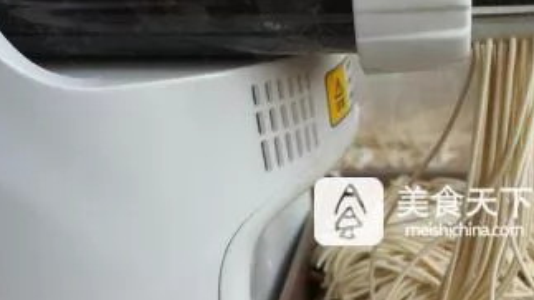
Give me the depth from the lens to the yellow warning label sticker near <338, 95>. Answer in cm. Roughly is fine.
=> 53 centimetres
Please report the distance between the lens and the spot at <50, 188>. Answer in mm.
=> 452 millimetres
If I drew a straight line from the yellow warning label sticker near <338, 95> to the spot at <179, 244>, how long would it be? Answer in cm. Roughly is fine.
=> 10 centimetres
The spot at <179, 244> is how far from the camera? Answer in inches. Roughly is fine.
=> 19 inches
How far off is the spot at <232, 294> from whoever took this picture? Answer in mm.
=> 489 millimetres
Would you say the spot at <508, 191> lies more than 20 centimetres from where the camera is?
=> yes
